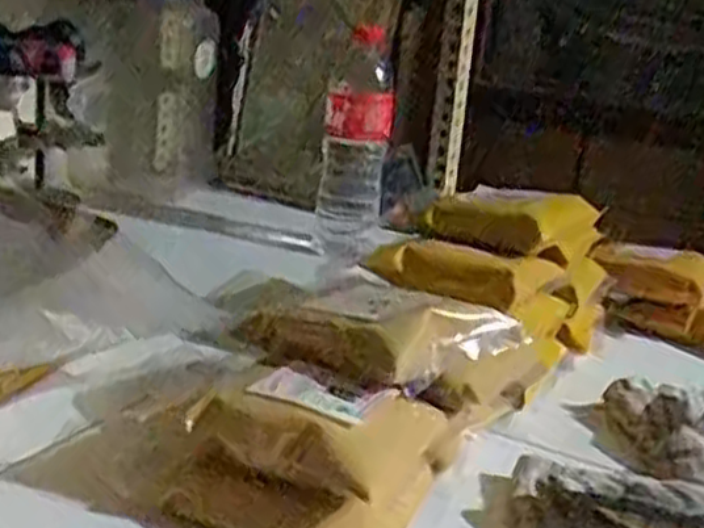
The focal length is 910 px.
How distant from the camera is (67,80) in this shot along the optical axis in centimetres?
91.0

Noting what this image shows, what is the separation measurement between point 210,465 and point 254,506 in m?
0.030

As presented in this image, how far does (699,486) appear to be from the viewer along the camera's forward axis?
1.506 ft

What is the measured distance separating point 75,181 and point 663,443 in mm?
713

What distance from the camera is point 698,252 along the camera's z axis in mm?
822

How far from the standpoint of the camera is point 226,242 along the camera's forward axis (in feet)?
3.091

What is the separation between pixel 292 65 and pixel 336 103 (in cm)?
27.5

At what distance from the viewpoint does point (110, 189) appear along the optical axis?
1030 mm

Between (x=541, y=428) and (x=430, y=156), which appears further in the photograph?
(x=430, y=156)

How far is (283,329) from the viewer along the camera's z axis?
1.677ft

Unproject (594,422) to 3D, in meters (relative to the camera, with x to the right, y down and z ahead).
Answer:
(0.161, 0.105, 0.607)

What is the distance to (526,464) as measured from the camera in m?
0.515

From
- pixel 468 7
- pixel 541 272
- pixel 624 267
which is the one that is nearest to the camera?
pixel 541 272

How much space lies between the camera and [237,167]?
3.997 ft

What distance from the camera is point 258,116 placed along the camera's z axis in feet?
4.017

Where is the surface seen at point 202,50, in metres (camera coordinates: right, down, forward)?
(-0.169, -0.242, 1.027)

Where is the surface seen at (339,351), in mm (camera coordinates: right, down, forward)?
(-7, 47, 487)

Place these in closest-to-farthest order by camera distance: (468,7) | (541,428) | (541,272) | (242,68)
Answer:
(541,428) < (541,272) < (468,7) < (242,68)

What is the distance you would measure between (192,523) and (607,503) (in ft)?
0.679

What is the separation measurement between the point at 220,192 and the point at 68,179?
0.561 feet

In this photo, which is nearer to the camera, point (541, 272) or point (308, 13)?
point (541, 272)

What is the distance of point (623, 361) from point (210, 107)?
2.081 ft
